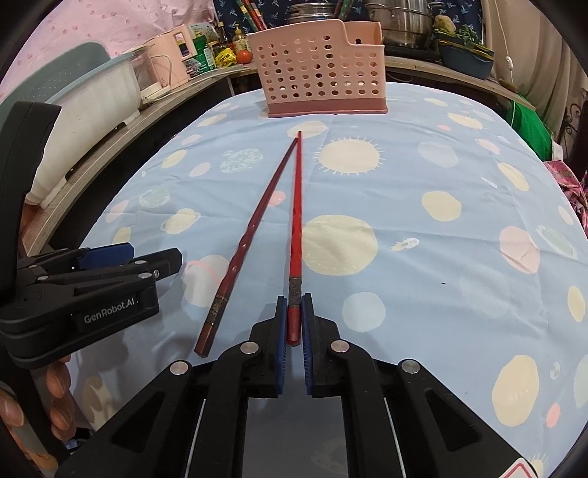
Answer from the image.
For this photo, is the blue planet-print tablecloth at (x=423, y=257) or the spot at pixel (x=203, y=160) closer to the camera? Tell me briefly. Answer: That's the blue planet-print tablecloth at (x=423, y=257).
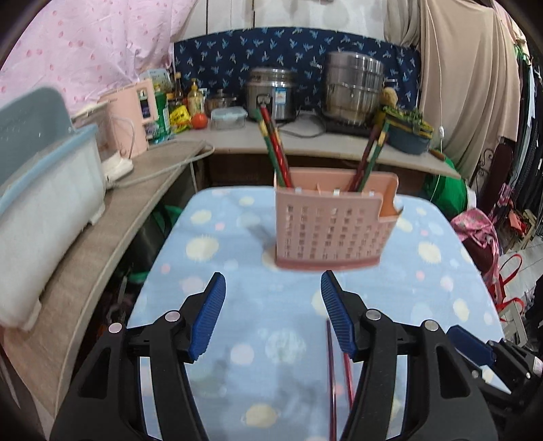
For this photo, is the wooden side counter at (x=112, y=237) or the steel steamer pot at (x=353, y=88) closer to the camera? Tell me briefly. Answer: That's the wooden side counter.
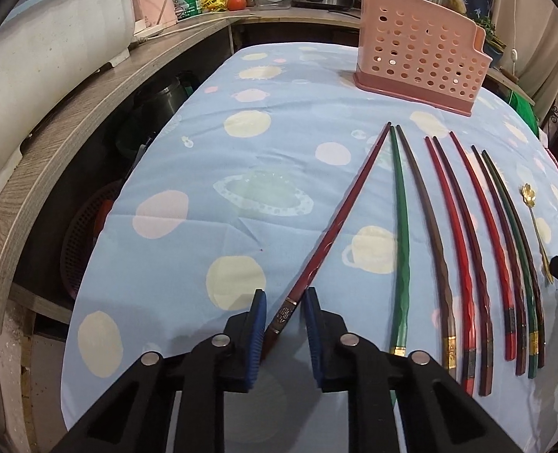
For this photo, is the spot at pixel (x=369, y=164) or the dark red chopstick at (x=345, y=212) closer to the camera? Tell me briefly. Answer: That's the dark red chopstick at (x=345, y=212).
